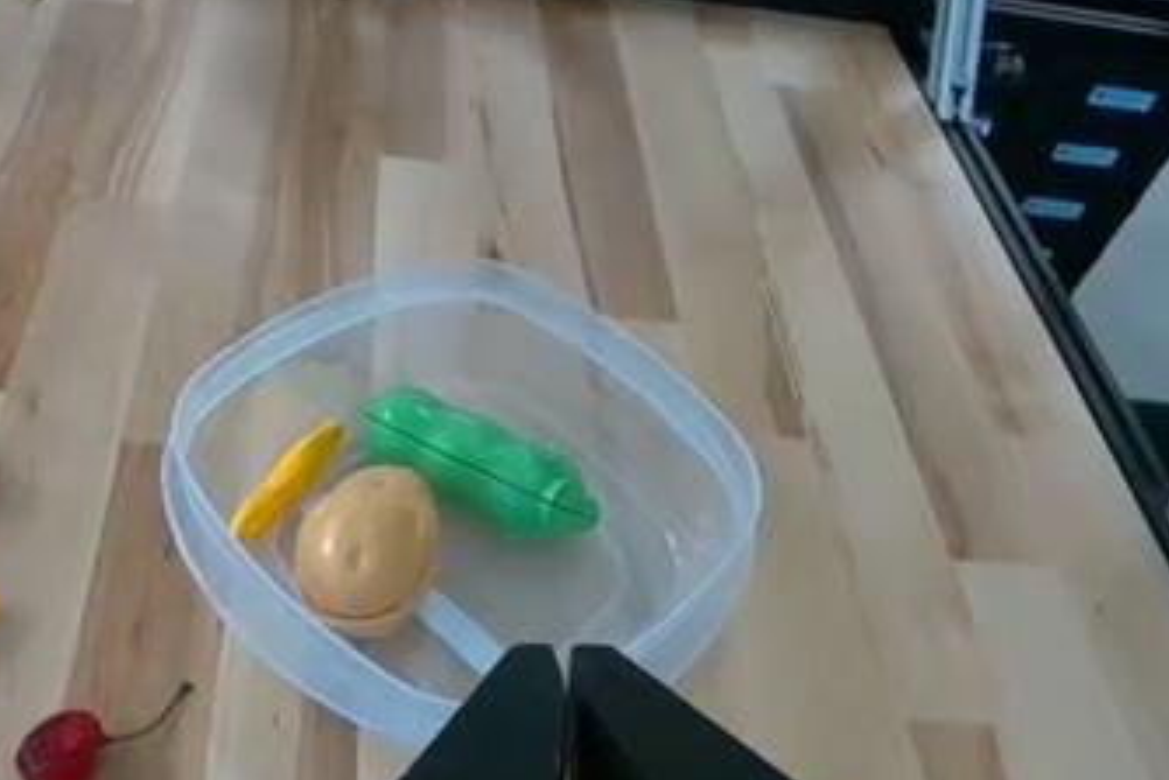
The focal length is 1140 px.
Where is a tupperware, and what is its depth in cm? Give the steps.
Location: (474, 334)
Edges: (192, 567), (725, 421)
Span in pixels = √((725 - 192)² + (567 - 421)²) = 553 px
Actual span ≈ 20.7 cm
Distance from the camera = focal length × actual span / span in pixels = 1140 × 20.7 / 553 = 42.7 cm
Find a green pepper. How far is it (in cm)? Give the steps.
Location: (495, 473)
Edges: (371, 401), (594, 527)
Span in pixels = √((594 - 371)² + (527 - 401)²) = 256 px
Actual span ≈ 8.9 cm
Distance from the camera = focal length × actual span / span in pixels = 1140 × 8.9 / 256 = 39.6 cm
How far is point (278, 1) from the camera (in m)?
0.618
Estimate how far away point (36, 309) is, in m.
0.442
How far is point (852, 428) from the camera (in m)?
0.468
